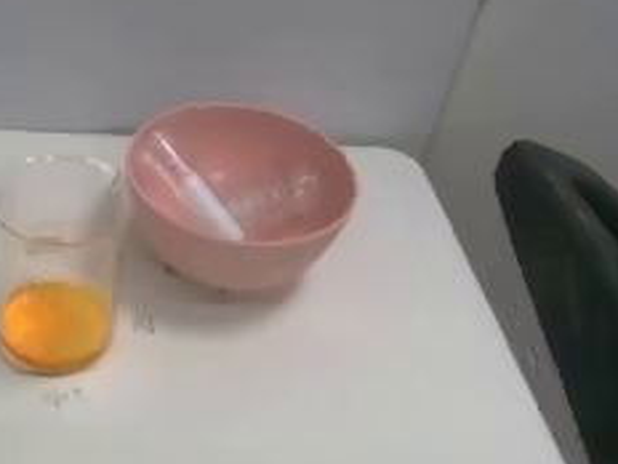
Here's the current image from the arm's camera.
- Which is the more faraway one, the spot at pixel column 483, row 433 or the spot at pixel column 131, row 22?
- The spot at pixel column 131, row 22 is more distant.
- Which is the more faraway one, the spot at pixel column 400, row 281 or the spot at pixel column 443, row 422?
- The spot at pixel column 400, row 281 is more distant.
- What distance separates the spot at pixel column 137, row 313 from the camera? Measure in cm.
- Maybe 54.1cm.
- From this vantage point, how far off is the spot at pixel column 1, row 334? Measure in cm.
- Its depth is about 48.7cm.
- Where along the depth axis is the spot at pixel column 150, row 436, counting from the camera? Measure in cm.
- The spot at pixel column 150, row 436 sits about 47.5cm away.
